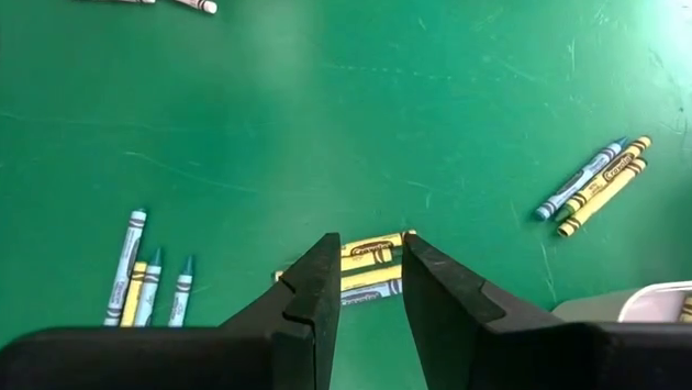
Input: What's the range from the camera to the spot at pixel [409, 210]? (in mm) Answer in a sentence.
Output: The camera is 248 mm from the spot at pixel [409, 210].
Input: What's the length of the vector from the spot at pixel [122, 210] to the spot at pixel [208, 190]? (in mm) Tell me briefly.
Output: ~65 mm
Input: How much distance lies between the spot at pixel [531, 52] and the spot at pixel [386, 319], point to point? (in mm) Tell me briefly.
Output: ~232 mm
Input: Estimate how far the spot at pixel [245, 127] lies from the spot at pixel [409, 210] in the physical scene. (in mm) Tell me briefly.
Output: 138 mm
Input: Please tell me the depth of the spot at pixel [531, 52] as seen from the camera. (in mm) Answer in a sentence.
Output: Its depth is about 279 mm.
Input: So how far away from us is the spot at pixel [245, 127] in this picture? (in mm) Tell me briefly.
Output: About 273 mm.
